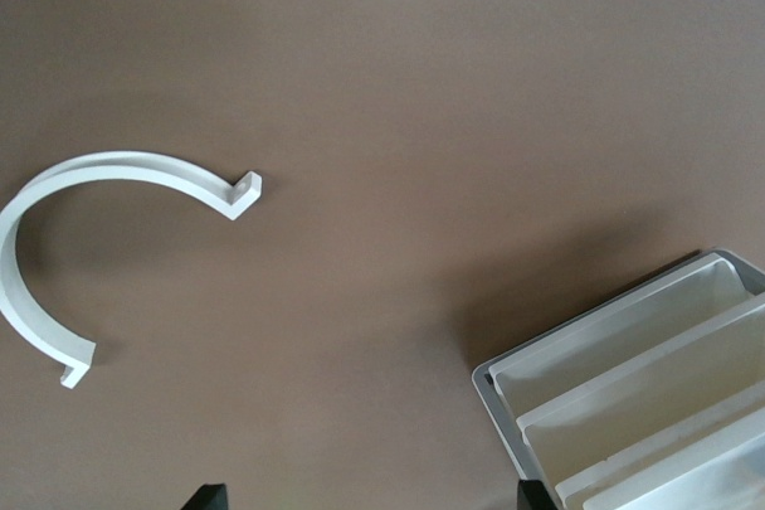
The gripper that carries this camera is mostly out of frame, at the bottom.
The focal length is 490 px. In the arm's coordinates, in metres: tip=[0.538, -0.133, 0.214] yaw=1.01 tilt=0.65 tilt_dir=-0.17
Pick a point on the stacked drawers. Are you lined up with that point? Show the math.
Stacked drawers: pixel (654, 378)
Spot straight below the gripper: (295, 202)
Offset right in the picture ~ 0.272 m
Offset up in the picture ~ -0.168 m
Picture right, in the arm's axes = (cos(yaw), sin(yaw)) = (cos(1.01), sin(1.01)) = (0.532, 0.847)
Picture up, in the arm's axes = (-sin(yaw), cos(yaw)) = (-0.847, 0.532)
Move = offset right * picture right + offset up * picture up = 0.272 * (0.532, 0.847) + (-0.168) * (-0.847, 0.532) = (0.287, 0.141) m
New position = tip + move = (0.538, -0.133) + (0.287, 0.141) = (0.825, 0.008) m
Distance to move = sqrt(0.287**2 + 0.141**2) = 0.320 m
Lined up (within 0.02 m)? 0.320 >= 0.02, so no
